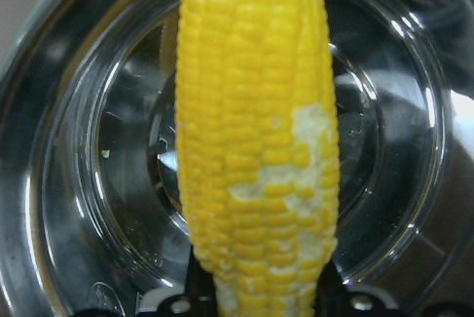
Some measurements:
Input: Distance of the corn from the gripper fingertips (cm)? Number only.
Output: 7.3
